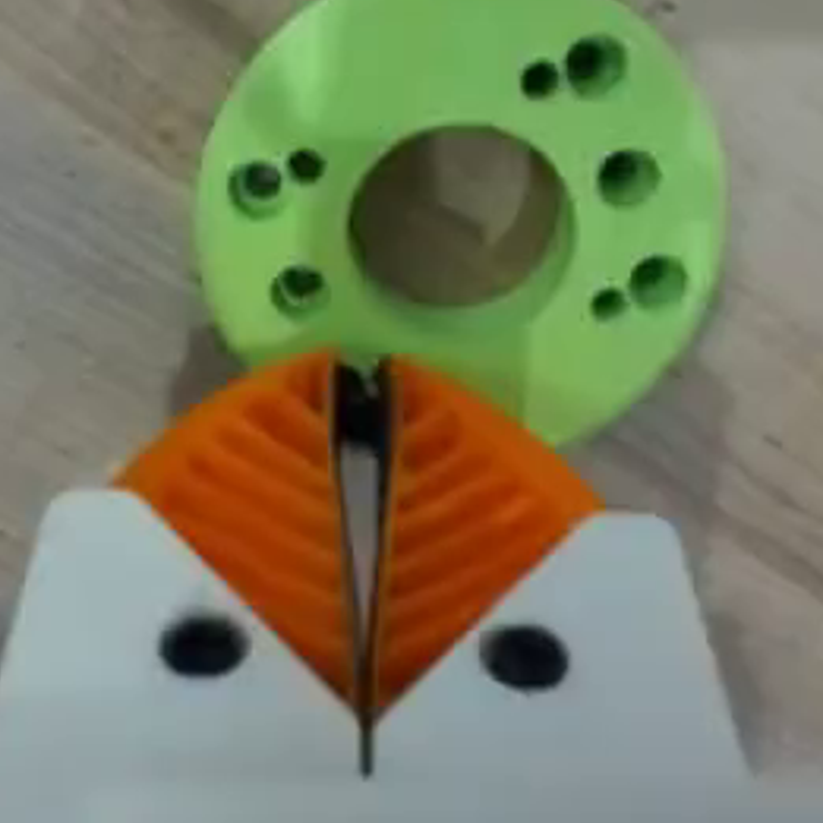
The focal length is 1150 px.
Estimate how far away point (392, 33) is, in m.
0.183
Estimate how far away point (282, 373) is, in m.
0.182
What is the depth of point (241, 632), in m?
0.143
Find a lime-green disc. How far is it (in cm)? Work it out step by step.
Location: (458, 39)
Opposite edges: (220, 119), (720, 249)
Size in the image = √((720 − 220)² + (249 − 119)²) = 517 px
Real size ≈ 8.7 cm
Depth = focal length × real size ÷ size in the image = 1150 × 8.7 ÷ 517 = 19.4 cm
